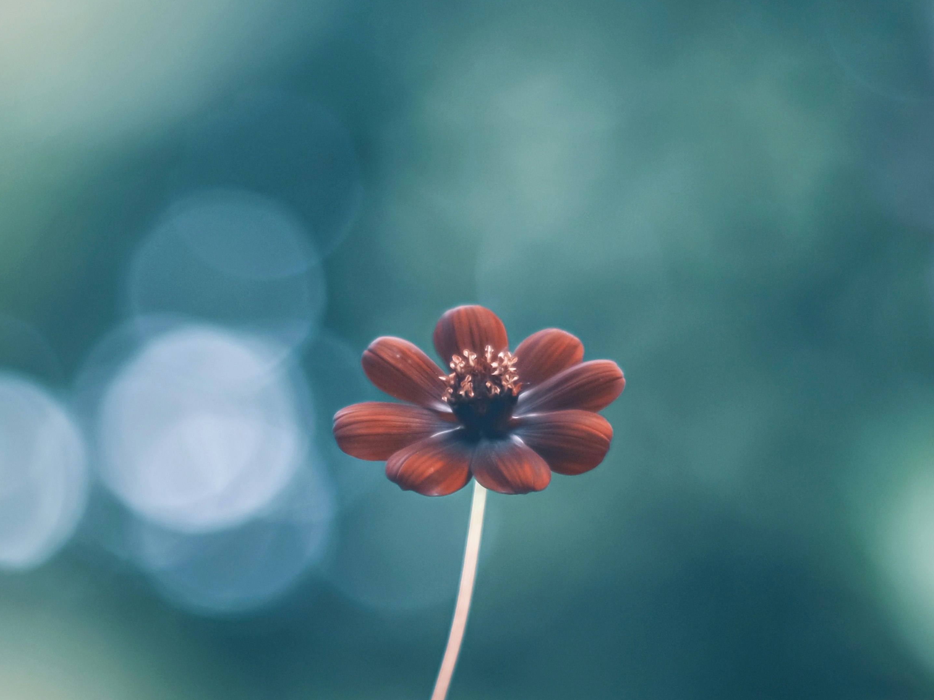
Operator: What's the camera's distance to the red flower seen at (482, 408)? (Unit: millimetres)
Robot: Maybe 183 millimetres.
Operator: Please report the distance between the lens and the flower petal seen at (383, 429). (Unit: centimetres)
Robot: It's roughly 18.0 centimetres from the lens.
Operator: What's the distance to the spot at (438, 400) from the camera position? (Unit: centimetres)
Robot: The camera is 18.7 centimetres from the spot at (438, 400).
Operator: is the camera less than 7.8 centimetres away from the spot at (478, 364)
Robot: no
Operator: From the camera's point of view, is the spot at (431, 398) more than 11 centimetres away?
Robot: yes
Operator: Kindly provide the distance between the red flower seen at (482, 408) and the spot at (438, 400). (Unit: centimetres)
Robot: I get 0.7 centimetres.
